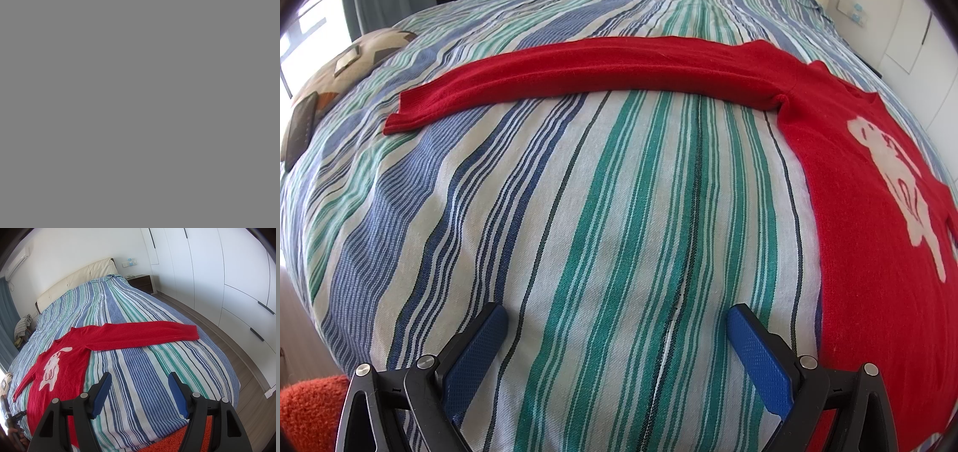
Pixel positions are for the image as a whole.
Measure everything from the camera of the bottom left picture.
Is the camera closer to the point at (116, 402) than to the striped bed seen at (155, 366)? Answer yes or no.

yes

What depth would a depth sensor at the camera report for the point at (140, 361)? (in cm)

24.1

how much deeper in the frame is the dark nightstand seen at (141, 281) than the point at (185, 322)
(in cm)

116.5

Which has more distance from the camera: the small red sweater seen at (69, 366) or the point at (209, 319)?

point at (209, 319)

What depth does the camera see the point at (131, 273) at? (in cm)

162.9

